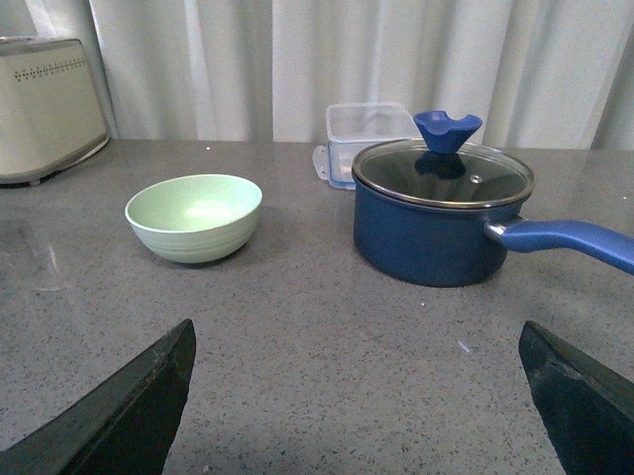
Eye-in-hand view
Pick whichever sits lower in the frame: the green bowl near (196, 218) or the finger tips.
the finger tips
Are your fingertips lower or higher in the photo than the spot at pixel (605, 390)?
higher
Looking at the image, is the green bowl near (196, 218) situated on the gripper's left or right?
left
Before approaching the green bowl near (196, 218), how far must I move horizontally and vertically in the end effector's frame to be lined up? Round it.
left: 0.15 meters; down: 0.13 meters
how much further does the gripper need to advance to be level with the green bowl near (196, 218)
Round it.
approx. 0.33 meters
